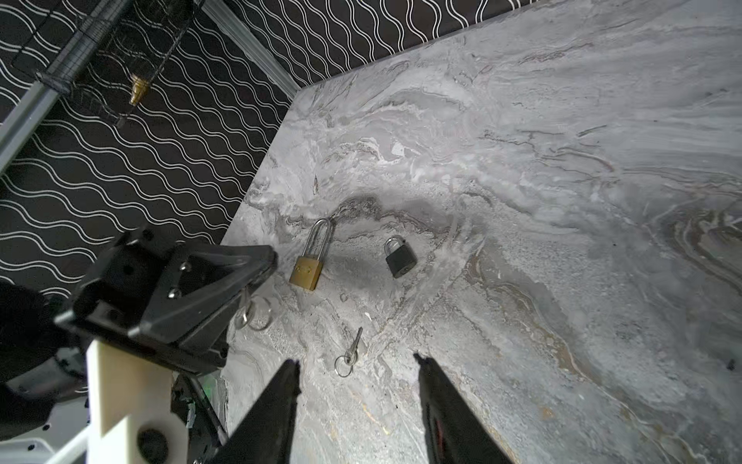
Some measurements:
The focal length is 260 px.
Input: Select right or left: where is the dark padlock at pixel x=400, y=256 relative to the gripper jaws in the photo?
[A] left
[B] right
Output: [B] right
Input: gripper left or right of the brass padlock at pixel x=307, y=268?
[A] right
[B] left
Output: [A] right
